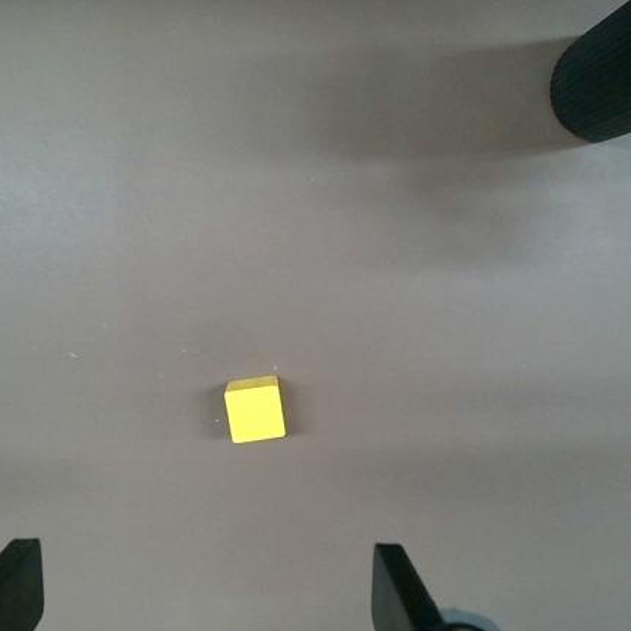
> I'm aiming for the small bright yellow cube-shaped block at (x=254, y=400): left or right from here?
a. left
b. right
b
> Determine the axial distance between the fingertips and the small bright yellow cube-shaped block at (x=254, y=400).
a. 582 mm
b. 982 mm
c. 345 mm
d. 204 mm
c
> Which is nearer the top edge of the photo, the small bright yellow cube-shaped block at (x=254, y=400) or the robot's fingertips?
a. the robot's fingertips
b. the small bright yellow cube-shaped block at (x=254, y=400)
b
